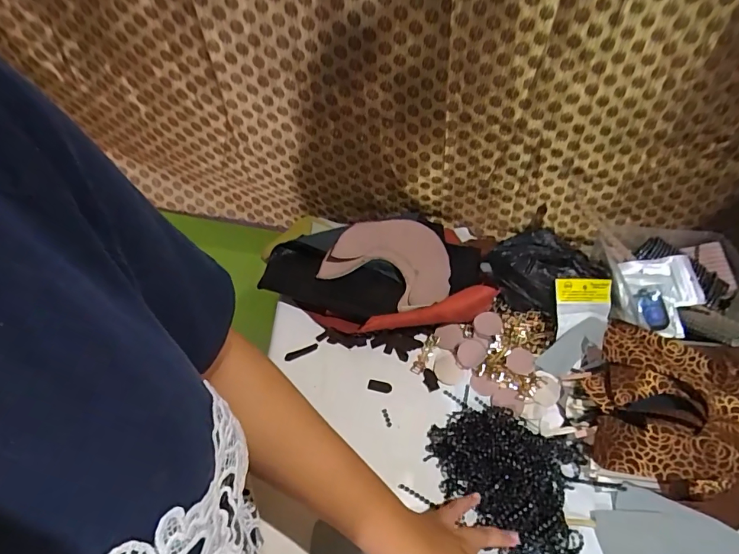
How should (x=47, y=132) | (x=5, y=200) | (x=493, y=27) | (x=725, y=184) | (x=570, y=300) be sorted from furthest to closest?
1. (x=725, y=184)
2. (x=570, y=300)
3. (x=493, y=27)
4. (x=47, y=132)
5. (x=5, y=200)

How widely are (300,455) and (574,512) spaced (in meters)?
0.302

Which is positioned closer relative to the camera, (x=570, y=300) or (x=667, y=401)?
(x=667, y=401)

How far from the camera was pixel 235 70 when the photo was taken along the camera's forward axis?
22.43 inches

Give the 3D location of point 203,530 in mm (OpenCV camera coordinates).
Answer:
(-72, 110, 186)

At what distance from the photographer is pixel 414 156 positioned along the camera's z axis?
0.628 m

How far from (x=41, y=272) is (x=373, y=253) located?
1.552ft

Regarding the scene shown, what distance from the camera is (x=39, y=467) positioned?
136 millimetres

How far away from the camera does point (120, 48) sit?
1.880ft

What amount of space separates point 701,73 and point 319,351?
54.5 centimetres

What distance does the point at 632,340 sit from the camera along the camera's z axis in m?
0.491

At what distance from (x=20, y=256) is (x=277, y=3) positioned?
0.479 meters

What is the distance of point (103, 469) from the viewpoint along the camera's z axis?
15.2cm

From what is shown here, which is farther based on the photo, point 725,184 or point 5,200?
point 725,184

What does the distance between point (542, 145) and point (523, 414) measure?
1.151ft

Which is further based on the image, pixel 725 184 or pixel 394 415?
pixel 725 184

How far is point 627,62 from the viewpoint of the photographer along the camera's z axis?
1.642ft

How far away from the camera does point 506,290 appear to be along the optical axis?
580 mm

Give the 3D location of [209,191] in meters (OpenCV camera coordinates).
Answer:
(-0.286, -0.153, 0.781)

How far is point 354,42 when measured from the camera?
0.520 metres

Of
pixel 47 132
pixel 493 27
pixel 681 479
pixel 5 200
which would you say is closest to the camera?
pixel 5 200

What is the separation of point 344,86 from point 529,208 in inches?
13.12

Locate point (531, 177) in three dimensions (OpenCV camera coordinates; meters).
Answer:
(0.234, -0.144, 0.636)
